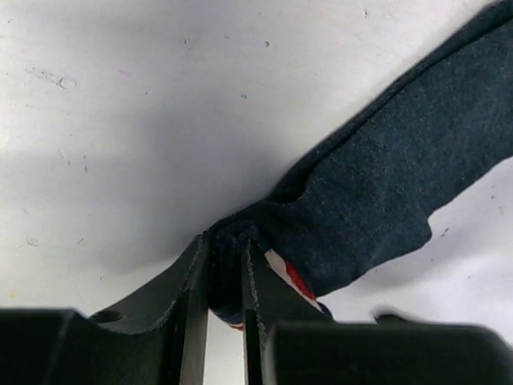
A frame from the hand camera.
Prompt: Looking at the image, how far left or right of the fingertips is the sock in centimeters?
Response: right: 5.1

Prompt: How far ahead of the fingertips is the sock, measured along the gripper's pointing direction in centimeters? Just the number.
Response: 2.0

